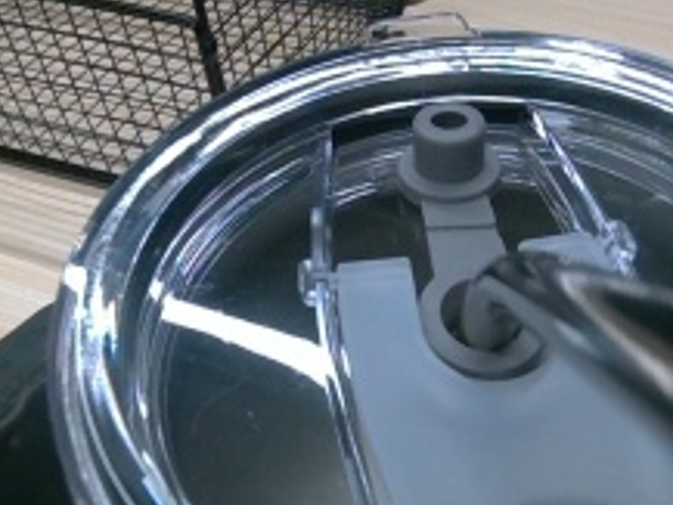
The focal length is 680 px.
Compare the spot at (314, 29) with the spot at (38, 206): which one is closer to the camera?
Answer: the spot at (38, 206)
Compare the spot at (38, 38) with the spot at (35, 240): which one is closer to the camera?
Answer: the spot at (35, 240)
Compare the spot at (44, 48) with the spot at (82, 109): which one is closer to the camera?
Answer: the spot at (82, 109)
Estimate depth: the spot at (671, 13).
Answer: 0.42 m
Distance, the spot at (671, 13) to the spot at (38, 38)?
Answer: 0.41 m
